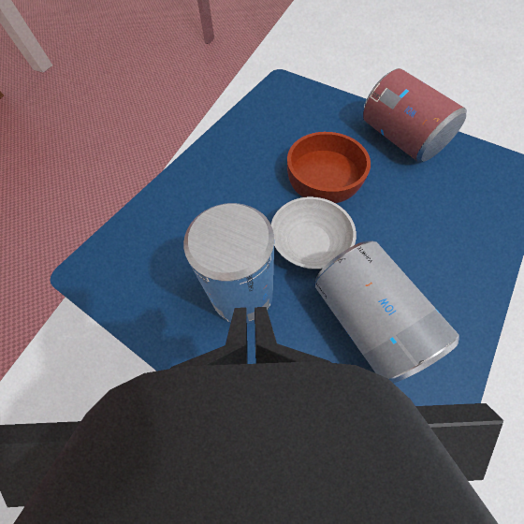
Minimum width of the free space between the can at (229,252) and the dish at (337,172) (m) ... 0.119
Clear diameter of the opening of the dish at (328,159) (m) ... 0.097
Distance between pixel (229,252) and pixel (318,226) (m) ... 0.179
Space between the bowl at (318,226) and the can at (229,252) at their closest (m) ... 0.023
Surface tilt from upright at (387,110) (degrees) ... 20
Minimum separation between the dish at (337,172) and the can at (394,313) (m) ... 0.087
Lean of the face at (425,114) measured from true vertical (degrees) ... 50
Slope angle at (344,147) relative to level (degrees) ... 83
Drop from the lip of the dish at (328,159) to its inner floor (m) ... 0.025
